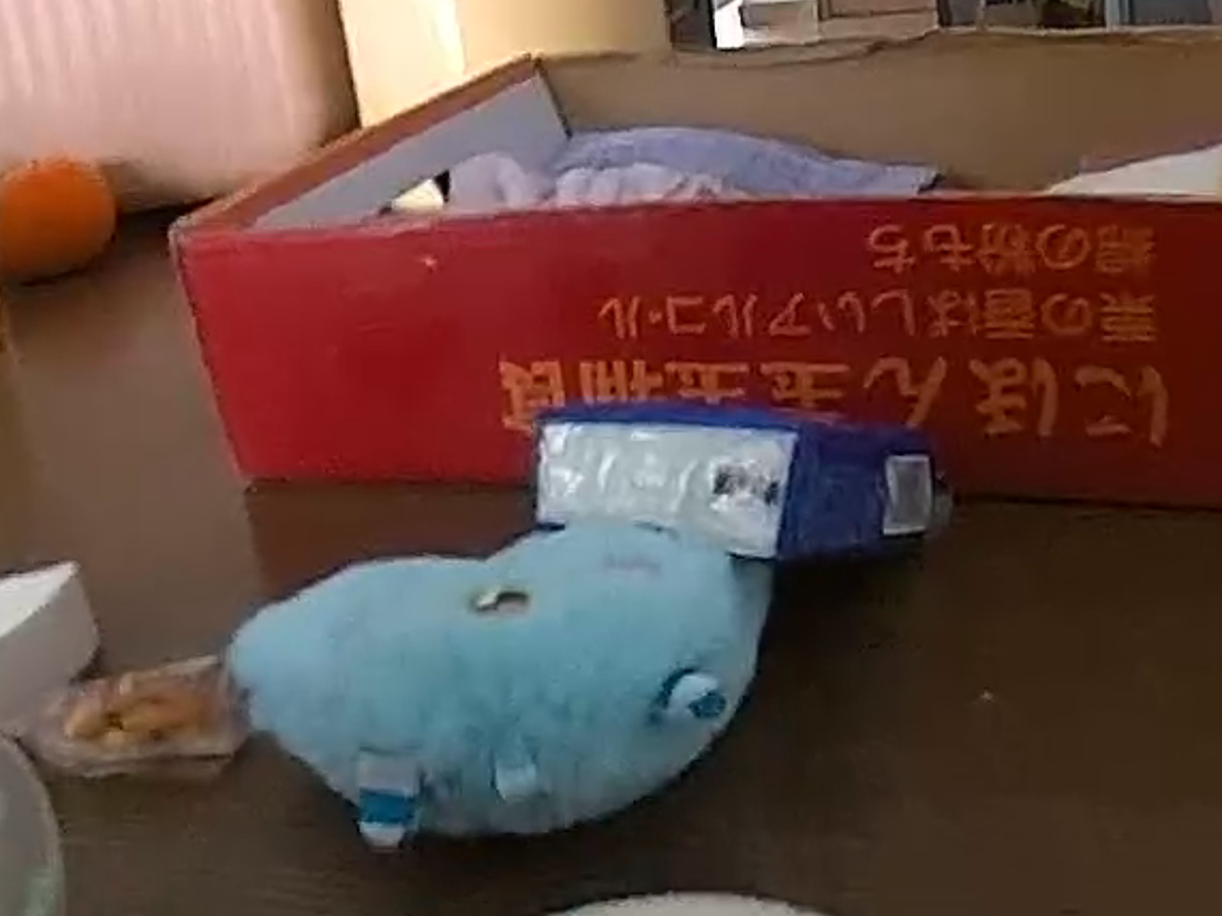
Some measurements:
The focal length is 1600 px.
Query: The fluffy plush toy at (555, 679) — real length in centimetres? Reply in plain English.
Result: The object referred to as the fluffy plush toy at (555, 679) is roughly 8.4 cm long.
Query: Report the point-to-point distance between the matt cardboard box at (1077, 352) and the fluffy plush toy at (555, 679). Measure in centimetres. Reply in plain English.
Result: The real-world distance between the matt cardboard box at (1077, 352) and the fluffy plush toy at (555, 679) is approximately 14.7 cm.
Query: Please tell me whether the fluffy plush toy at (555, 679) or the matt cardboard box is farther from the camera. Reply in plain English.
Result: Seen from the camera, of the fluffy plush toy at (555, 679) and the matt cardboard box the further one is the matt cardboard box.
